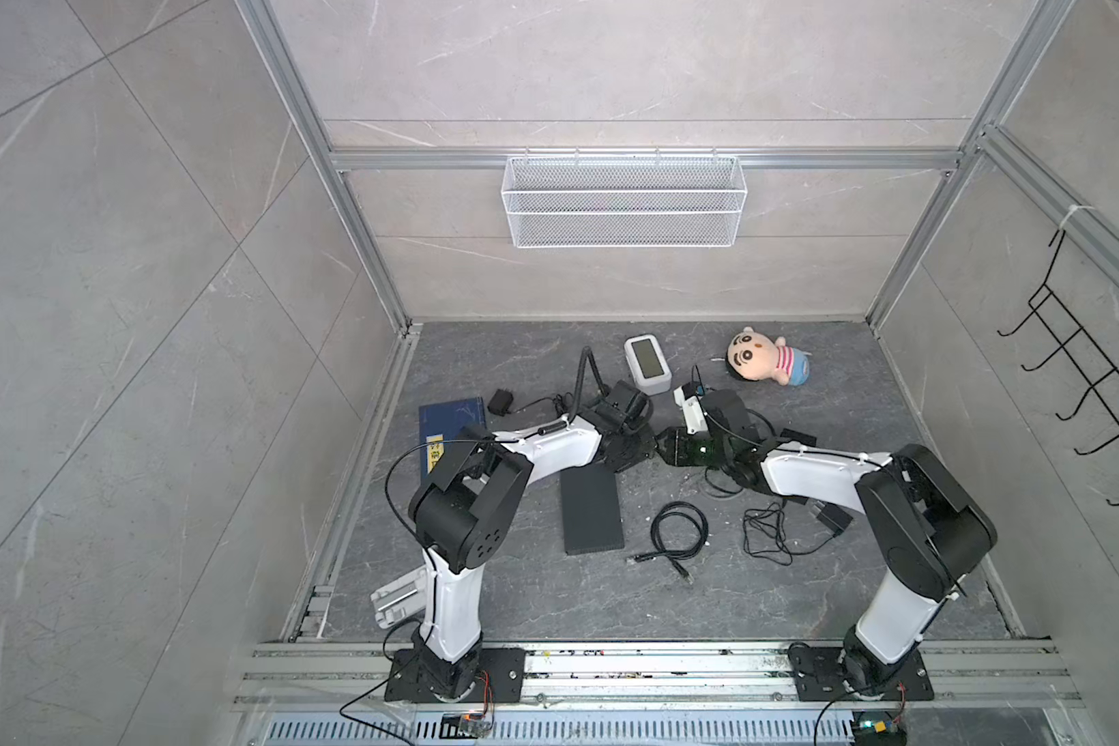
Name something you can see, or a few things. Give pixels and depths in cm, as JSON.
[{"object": "thin black power adapter cable", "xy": [764, 529], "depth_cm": 89.7}, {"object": "cartoon boy plush doll", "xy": [750, 355], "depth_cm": 105.3}, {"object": "aluminium mounting rail", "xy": [592, 676], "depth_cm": 76.0}, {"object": "coiled thick black cable", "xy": [673, 506], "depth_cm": 92.1}]
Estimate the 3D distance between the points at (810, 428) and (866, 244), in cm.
43.8
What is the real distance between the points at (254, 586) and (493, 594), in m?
0.365
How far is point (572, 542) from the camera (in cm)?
86.2
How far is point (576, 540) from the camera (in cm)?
86.8
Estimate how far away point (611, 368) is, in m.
1.143
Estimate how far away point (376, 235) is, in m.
1.091
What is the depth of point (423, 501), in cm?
52.6
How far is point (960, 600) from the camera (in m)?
0.830
